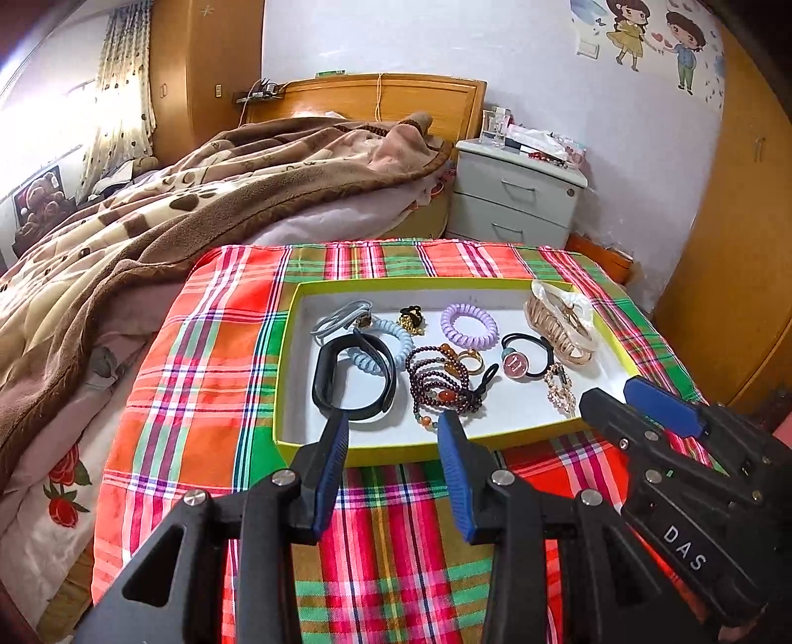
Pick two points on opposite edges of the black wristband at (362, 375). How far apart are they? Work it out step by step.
Actual size ~ 5.3 cm
Edges: (316, 367), (396, 382)
Size in the image = sqrt((396 - 316)**2 + (382 - 367)**2) = 81 px
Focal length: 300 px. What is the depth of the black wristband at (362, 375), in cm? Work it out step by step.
Depth = focal length * actual size / size in the image = 300 * 5.3 / 81 = 19.6 cm
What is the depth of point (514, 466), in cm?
17.5
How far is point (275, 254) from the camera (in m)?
0.334
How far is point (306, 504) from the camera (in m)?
0.070
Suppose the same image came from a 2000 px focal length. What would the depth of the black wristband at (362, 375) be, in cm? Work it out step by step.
Depth = focal length * actual size / size in the image = 2000 * 5.3 / 81 = 130.9 cm
